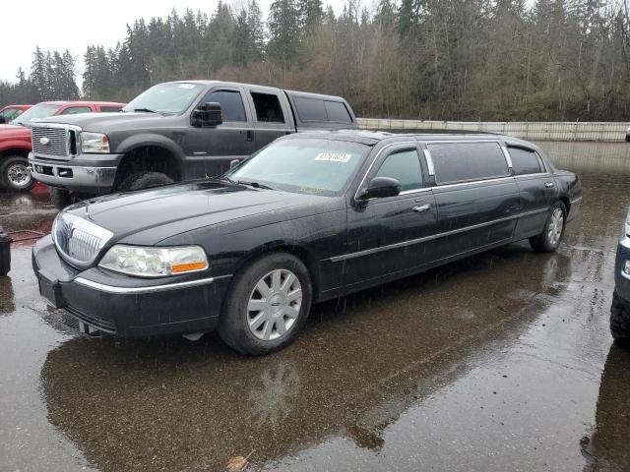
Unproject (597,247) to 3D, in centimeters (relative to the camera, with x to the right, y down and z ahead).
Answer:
(380, 15, 698)

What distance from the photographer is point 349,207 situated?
404 cm

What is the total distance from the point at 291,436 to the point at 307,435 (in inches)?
3.3

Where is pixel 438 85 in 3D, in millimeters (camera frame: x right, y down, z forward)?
(12766, -15615, 53531)

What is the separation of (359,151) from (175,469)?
114 inches

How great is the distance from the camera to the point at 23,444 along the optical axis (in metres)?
2.56

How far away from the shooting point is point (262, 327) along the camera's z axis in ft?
11.7

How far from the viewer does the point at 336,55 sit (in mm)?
61125

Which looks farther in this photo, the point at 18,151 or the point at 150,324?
the point at 18,151

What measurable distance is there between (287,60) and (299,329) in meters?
71.6

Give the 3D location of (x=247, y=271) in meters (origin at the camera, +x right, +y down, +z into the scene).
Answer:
(-0.44, 0.24, 3.41)

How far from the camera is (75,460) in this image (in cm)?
247

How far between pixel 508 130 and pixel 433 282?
34.0m

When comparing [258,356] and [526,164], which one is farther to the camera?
[526,164]

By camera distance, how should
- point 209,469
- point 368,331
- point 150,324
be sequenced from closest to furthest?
point 209,469
point 150,324
point 368,331

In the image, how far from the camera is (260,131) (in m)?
8.02

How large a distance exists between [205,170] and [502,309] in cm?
462

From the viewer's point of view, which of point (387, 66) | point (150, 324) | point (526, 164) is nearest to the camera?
point (150, 324)

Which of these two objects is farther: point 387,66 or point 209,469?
point 387,66

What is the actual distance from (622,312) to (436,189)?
1.83 metres

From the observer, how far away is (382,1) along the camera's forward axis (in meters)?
63.3

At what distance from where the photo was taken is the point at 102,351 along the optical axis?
11.8 feet

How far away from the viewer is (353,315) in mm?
4426
